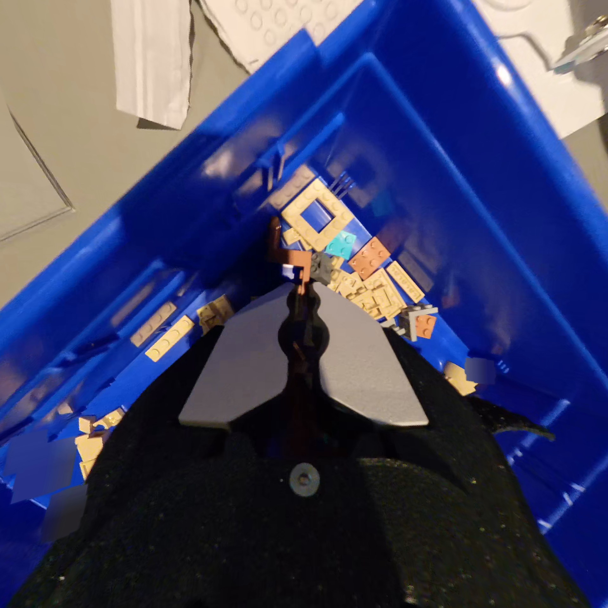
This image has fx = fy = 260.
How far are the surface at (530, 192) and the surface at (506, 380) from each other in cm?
14.6 centimeters.
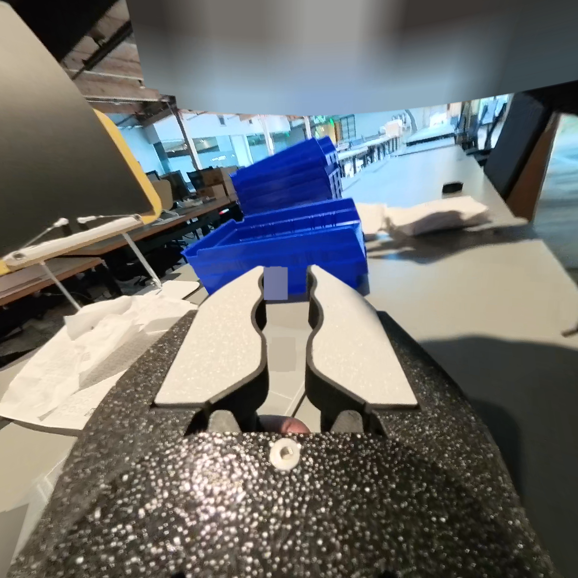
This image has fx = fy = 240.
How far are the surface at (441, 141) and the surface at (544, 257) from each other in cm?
415.8 centimeters.
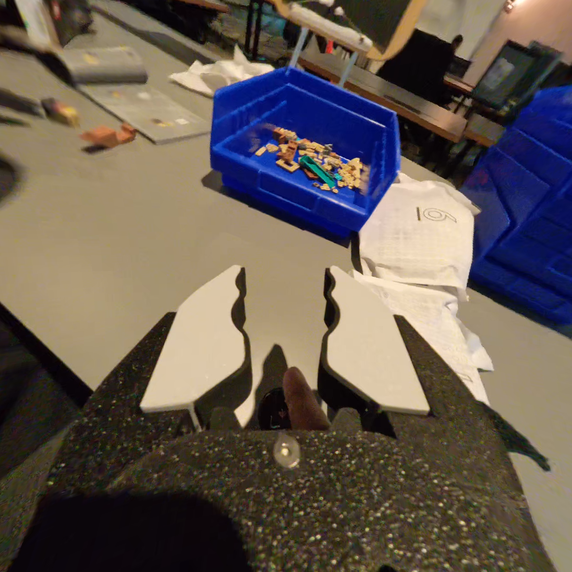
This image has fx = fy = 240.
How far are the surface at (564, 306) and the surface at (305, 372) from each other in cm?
41.6 centimeters.
